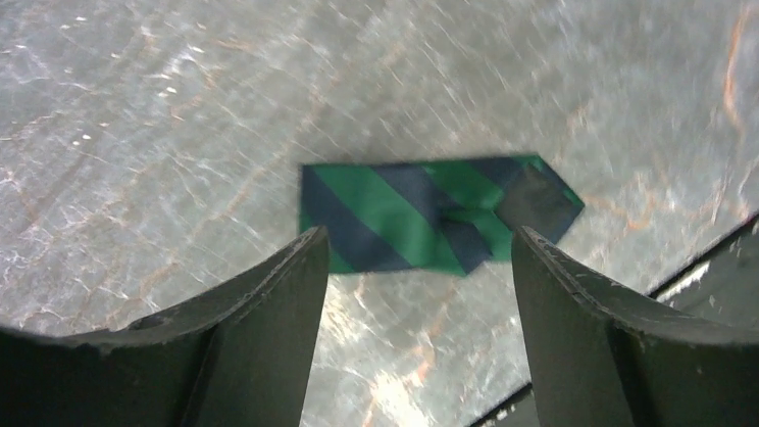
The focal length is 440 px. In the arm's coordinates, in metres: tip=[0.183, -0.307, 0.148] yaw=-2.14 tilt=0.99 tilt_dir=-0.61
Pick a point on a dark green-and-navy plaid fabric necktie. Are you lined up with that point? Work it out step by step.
Dark green-and-navy plaid fabric necktie: at (428, 215)
Spot straight below the gripper: (413, 235)
Error right in the picture: about 0.008 m
Error up in the picture: about 0.010 m
Picture right, in the arm's axes = (cos(yaw), sin(yaw)) = (cos(-2.14), sin(-2.14)) = (-0.539, -0.842)
Picture up, in the arm's axes = (-sin(yaw), cos(yaw)) = (0.842, -0.539)
Move = error right * picture right + error up * picture up = 0.008 * (-0.539, -0.842) + 0.010 * (0.842, -0.539) = (0.004, -0.012) m
Target = tip + move = (0.183, -0.307) + (0.004, -0.012) = (0.187, -0.319) m
Distance to move = sqrt(0.004^2 + (-0.012)^2) = 0.013 m
Lined up (within 0.02 m)? 0.013 < 0.02, so yes
